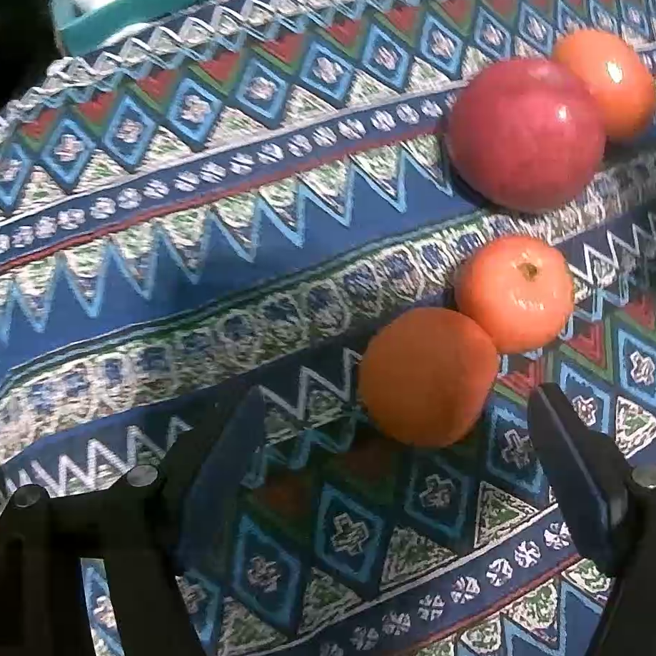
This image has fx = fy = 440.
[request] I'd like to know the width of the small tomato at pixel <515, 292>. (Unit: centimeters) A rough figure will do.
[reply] Roughly 4 centimeters.
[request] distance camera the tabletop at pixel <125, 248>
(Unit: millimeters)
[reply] Roughly 164 millimeters.
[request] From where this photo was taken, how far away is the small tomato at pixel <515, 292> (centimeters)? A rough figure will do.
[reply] Roughly 15 centimeters.
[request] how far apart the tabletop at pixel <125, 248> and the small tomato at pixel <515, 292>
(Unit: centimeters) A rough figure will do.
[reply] Roughly 16 centimeters.
